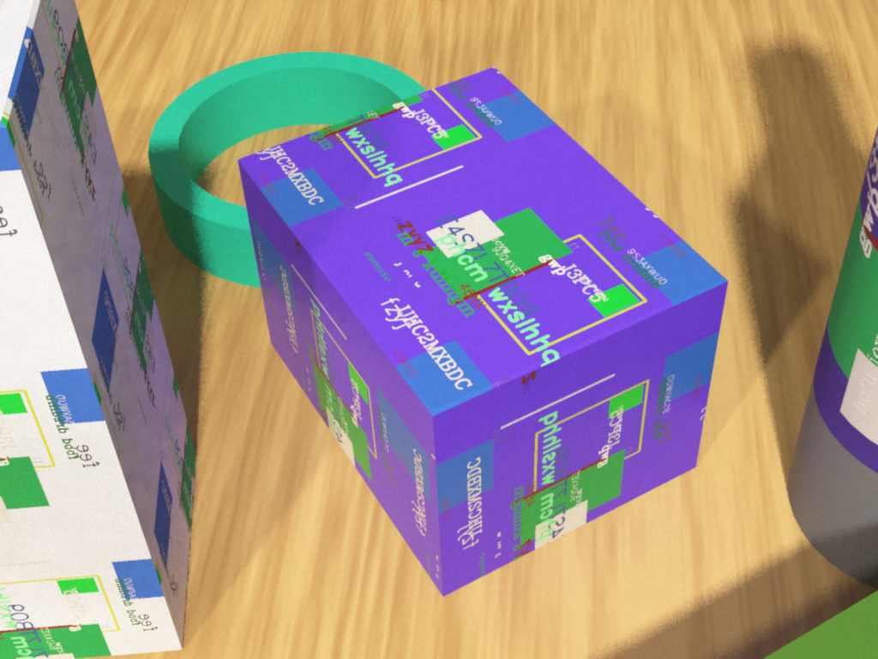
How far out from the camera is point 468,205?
31.6 centimetres

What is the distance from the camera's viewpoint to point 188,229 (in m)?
0.397

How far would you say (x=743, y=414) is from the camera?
1.173ft

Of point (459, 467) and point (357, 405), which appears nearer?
point (459, 467)

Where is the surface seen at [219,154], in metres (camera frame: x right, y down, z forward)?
(-0.077, -0.061, 0.448)

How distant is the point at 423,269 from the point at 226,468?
0.090 meters

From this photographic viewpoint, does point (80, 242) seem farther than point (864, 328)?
No

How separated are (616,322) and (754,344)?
4.12 inches

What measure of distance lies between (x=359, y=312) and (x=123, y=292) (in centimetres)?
5.2

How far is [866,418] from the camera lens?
0.937 feet

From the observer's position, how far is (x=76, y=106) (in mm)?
247

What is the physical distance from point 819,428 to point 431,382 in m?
0.098

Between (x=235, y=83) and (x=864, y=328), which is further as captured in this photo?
(x=235, y=83)

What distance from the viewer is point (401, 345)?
283 millimetres

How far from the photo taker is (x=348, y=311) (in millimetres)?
296

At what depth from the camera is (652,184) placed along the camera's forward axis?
0.429m

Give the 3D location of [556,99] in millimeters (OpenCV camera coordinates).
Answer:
(43, -83, 465)
